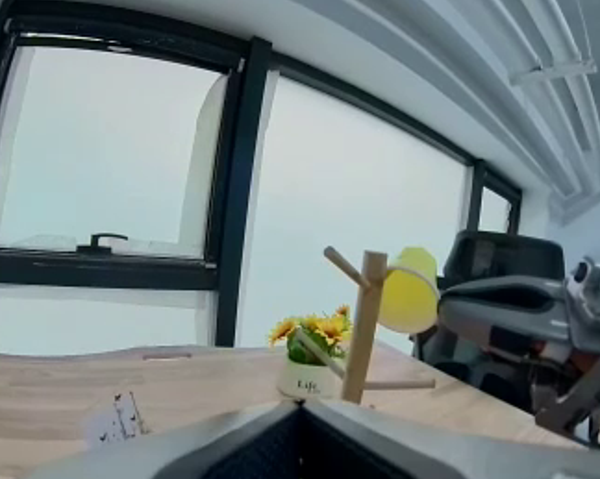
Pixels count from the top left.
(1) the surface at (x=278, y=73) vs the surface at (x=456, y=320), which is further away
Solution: the surface at (x=278, y=73)
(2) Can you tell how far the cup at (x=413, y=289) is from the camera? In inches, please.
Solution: ~9.3 inches
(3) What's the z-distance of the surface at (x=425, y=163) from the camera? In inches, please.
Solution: ~61.6 inches
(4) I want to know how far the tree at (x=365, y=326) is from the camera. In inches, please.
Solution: ~9.2 inches
